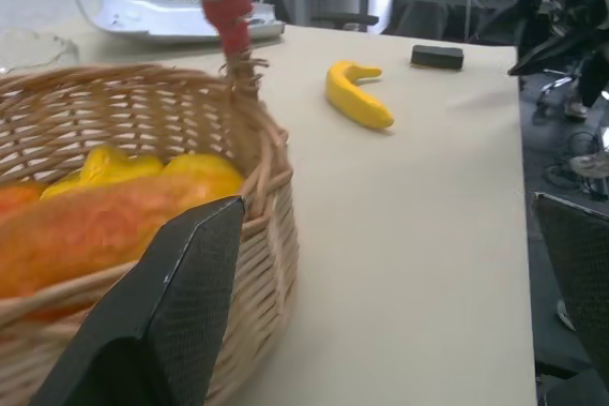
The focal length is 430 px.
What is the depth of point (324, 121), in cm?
44.4
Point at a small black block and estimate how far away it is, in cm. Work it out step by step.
Pixel: (437, 56)
Endpoints: (412, 54), (463, 59)
Apparent size = sqrt((463 - 412)^2 + (59 - 54)^2) = 51 px
Real size ≈ 7.1 cm
Depth = focal length * real size / apparent size = 430 * 7.1 / 51 = 59.9 cm
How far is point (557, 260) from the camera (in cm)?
9.2
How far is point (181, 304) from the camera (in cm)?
6.5
